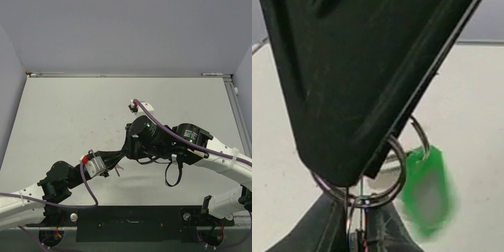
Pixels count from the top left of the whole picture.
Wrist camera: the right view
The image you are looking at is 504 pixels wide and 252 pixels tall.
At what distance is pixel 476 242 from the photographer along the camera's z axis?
0.48 meters

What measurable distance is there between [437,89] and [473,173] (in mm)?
174

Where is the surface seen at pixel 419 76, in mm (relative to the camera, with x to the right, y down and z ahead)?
(7, -9, 100)

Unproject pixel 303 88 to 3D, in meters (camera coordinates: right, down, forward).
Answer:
(-0.015, -0.007, 0.109)

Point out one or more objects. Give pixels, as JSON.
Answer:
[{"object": "keyring", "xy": [386, 198]}]

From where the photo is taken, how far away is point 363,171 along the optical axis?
4.40 inches

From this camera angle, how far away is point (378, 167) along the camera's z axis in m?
0.12

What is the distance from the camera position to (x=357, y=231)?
123mm

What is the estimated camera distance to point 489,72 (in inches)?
27.44

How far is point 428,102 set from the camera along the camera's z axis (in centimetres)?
67.6

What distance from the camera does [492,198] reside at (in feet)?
1.70

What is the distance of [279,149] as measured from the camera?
679 millimetres
